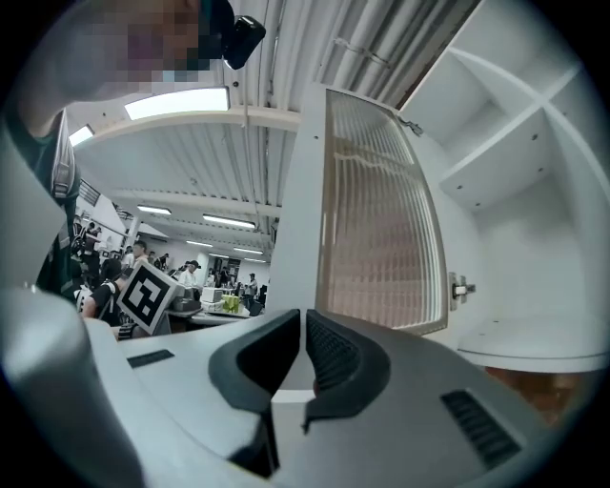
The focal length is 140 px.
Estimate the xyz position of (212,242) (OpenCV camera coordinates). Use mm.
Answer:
(-2606, 36, 3582)

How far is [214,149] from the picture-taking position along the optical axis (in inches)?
60.32

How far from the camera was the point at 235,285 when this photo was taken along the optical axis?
368.9 centimetres

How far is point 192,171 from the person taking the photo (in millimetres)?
1888

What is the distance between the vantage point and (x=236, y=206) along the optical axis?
8.980 feet

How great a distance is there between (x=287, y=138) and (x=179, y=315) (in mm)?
1805

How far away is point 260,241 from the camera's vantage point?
12.161 feet

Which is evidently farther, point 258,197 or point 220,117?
point 258,197

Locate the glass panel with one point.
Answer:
[381,211]

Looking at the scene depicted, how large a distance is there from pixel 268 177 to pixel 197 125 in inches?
47.73

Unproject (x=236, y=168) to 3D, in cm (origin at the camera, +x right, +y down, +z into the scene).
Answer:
(-103.6, -109.5, 190.2)

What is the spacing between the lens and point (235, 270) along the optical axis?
3.819 metres

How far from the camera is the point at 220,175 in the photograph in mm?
2048

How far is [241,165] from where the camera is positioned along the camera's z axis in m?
1.852

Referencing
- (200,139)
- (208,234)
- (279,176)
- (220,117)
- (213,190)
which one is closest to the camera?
(220,117)

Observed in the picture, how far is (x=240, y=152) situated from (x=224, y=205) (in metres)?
1.405

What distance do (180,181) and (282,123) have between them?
244.3 cm

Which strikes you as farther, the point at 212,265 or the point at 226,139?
the point at 212,265
